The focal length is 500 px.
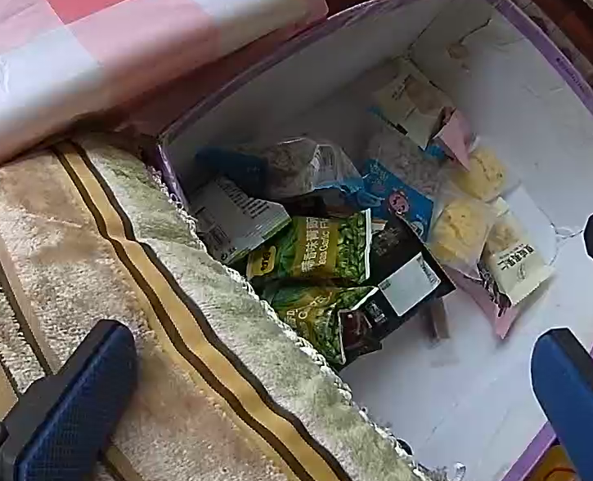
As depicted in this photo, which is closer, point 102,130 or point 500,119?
point 102,130

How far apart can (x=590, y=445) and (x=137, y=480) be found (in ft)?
0.288

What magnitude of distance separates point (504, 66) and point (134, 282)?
36.9cm

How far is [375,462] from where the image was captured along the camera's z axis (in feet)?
0.410

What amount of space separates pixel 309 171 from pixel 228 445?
0.185m

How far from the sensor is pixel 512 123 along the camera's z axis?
1.338 ft

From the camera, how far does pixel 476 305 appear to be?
1.215 feet

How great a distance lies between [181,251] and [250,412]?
0.058 metres

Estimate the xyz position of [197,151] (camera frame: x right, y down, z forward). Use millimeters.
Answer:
(-55, -48, 272)

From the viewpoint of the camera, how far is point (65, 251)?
125 millimetres

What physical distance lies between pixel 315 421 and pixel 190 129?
15.6cm

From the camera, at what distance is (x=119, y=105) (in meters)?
0.189

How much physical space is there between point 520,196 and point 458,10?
7.01 inches

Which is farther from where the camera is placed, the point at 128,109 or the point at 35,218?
the point at 128,109

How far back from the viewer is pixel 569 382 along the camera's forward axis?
87 mm

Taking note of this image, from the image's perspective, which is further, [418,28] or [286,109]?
[418,28]

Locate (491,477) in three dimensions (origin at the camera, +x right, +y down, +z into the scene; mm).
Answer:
(98, 127, 230)

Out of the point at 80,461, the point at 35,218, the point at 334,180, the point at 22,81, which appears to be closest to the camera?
the point at 80,461

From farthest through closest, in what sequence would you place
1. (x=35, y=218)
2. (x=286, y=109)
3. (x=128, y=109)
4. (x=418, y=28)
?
(x=418, y=28) → (x=286, y=109) → (x=128, y=109) → (x=35, y=218)

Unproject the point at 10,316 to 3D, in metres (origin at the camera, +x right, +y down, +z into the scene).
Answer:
(-0.067, 0.019, 0.104)

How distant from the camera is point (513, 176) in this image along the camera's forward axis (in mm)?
431

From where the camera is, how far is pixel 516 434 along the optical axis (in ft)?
0.821

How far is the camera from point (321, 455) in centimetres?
11.7
